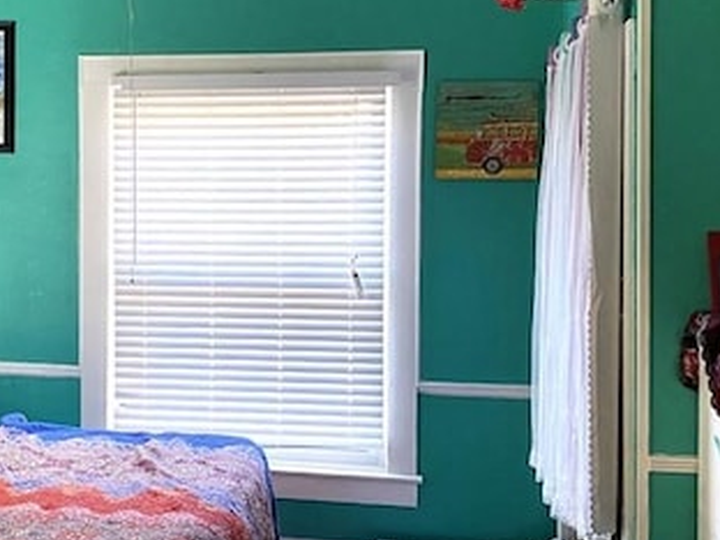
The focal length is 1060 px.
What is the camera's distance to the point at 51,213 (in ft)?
13.9

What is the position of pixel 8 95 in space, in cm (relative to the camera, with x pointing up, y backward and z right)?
(72, -420, -144)

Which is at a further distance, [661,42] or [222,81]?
[222,81]

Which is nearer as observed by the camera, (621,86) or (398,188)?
(621,86)

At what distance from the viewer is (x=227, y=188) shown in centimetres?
423

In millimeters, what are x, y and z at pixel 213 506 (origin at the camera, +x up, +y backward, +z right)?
(-648, -2874, -401)

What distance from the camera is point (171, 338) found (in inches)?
168

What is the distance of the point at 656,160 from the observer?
2916mm

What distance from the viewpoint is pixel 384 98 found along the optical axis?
419cm

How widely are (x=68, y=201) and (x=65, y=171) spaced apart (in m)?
0.12

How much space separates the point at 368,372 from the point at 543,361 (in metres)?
0.79

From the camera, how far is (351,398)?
4.25 m

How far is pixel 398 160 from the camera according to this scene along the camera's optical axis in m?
4.17

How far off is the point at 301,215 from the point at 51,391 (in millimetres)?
1262

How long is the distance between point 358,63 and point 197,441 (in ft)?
5.24

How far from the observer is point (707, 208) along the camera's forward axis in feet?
9.54

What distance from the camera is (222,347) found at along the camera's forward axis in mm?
4263

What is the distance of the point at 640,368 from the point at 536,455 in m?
1.03

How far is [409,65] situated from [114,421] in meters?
1.85

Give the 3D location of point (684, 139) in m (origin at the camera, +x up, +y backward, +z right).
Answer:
(0.34, -2.91, 0.83)

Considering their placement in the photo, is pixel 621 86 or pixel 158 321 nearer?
pixel 621 86
